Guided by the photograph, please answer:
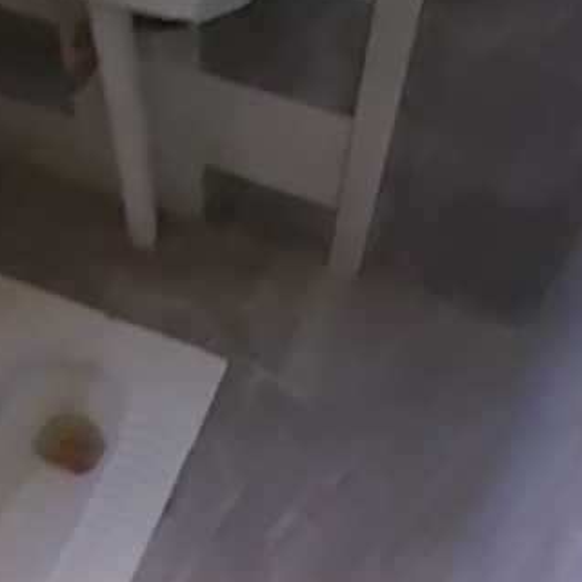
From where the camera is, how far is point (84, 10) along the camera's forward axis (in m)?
1.239

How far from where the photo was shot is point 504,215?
133.6 centimetres

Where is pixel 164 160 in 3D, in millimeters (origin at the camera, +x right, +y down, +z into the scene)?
(-171, -176, 1424)

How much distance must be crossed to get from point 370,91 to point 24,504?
0.754 m

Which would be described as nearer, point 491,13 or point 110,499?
point 491,13

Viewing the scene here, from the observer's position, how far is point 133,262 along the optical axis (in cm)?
153.8

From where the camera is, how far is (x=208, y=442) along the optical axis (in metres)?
1.478

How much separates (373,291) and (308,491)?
290 millimetres

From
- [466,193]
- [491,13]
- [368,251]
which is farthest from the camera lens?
[368,251]

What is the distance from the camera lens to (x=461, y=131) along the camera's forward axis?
1.266m

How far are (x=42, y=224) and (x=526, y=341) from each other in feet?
2.490

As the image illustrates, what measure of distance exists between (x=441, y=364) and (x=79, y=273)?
542 millimetres

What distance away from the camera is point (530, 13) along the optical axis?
108.7 centimetres

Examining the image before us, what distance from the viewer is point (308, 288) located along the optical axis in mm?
1516

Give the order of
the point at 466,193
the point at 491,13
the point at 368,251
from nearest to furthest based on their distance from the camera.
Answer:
1. the point at 491,13
2. the point at 466,193
3. the point at 368,251

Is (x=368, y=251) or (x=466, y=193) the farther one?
(x=368, y=251)

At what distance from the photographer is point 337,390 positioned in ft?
4.794

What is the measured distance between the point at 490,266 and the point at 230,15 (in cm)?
46.9

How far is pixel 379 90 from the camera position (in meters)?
1.236

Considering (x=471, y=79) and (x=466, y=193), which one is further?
(x=466, y=193)

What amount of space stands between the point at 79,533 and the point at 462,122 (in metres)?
0.770

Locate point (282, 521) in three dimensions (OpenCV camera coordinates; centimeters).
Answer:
(-1.1, 30.7, 140.2)

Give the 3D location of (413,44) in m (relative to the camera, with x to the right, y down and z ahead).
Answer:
(0.131, -0.264, 1.156)
